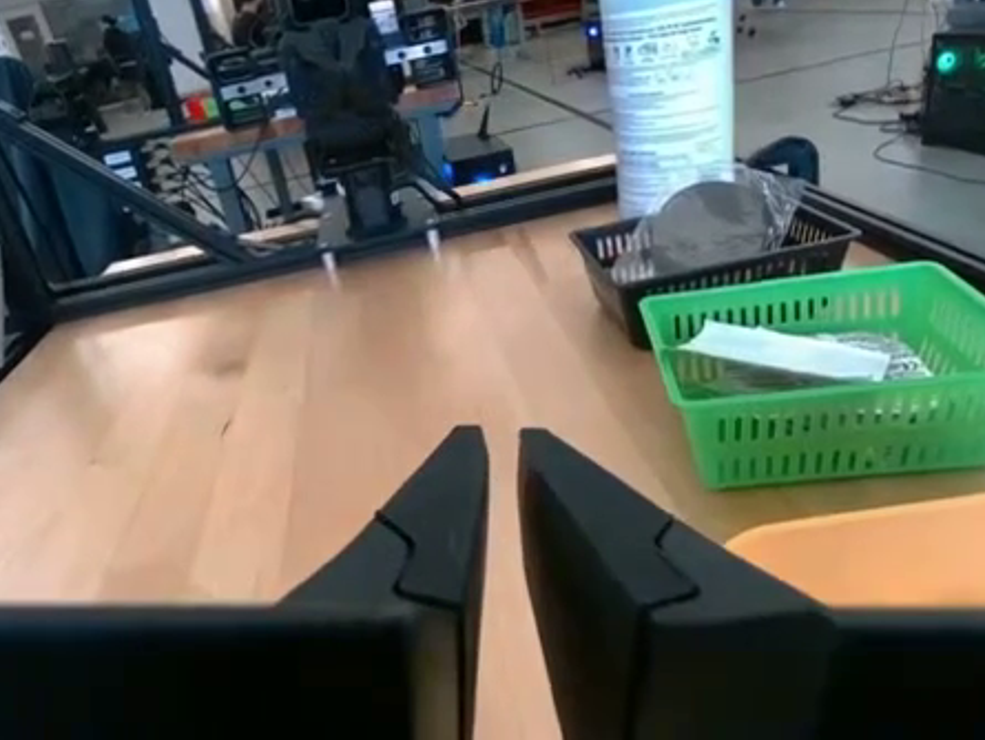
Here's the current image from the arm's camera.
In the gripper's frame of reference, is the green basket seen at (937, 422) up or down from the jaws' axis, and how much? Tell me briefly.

Move 82 millimetres down.

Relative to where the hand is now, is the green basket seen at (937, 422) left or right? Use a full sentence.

With respect to the fingers, the green basket seen at (937, 422) is located on the right.

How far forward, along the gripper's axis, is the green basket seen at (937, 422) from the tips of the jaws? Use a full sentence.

The along-axis distance from the fingertips to the green basket seen at (937, 422) works out to 173 millimetres.

